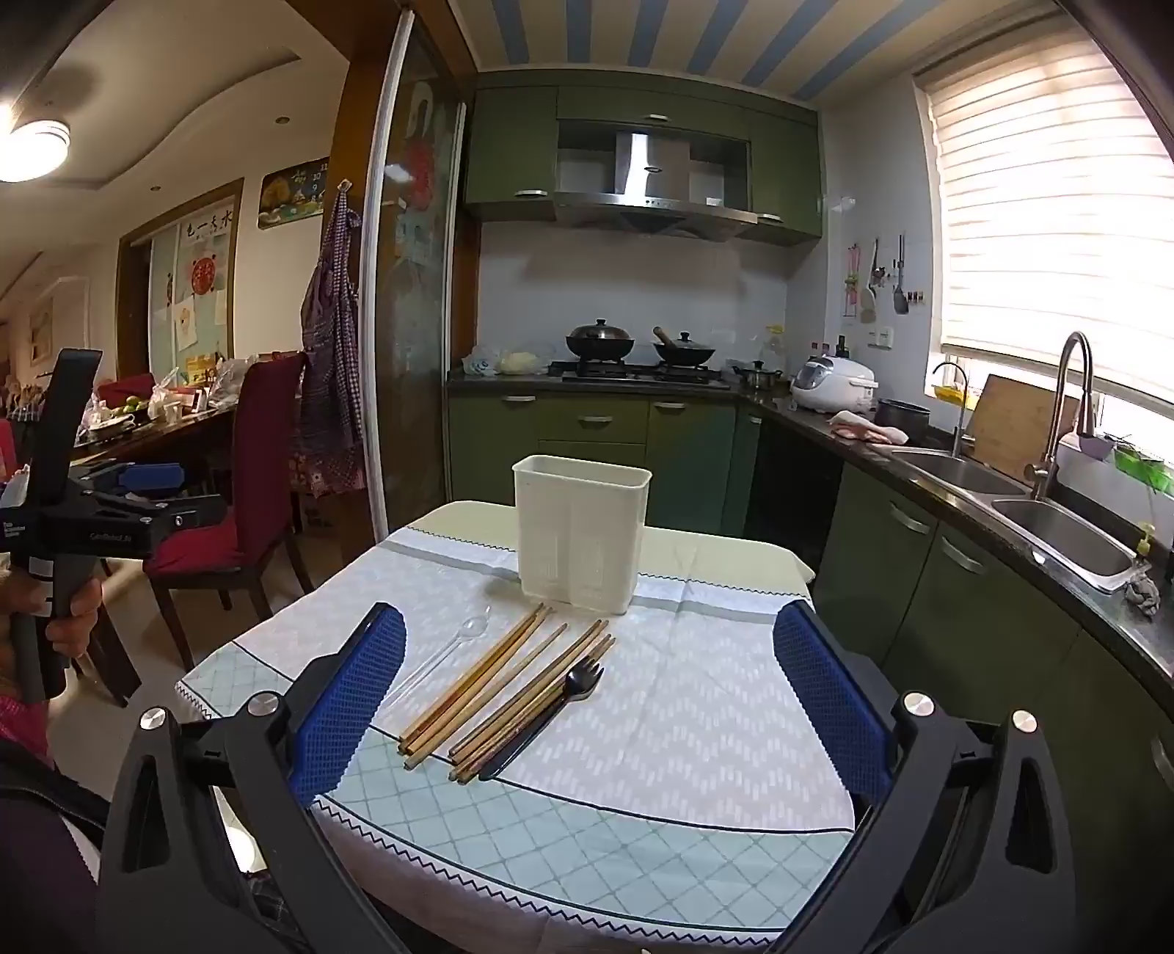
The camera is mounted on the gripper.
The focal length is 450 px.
- will need to grip the white utensil holder, how wide is it
Give it in inches.
- roughly 5.4 in
- Can you tell how far the chopstick near (x=507, y=641) is from the camera, in inches?
- I'd estimate 17.4 in.
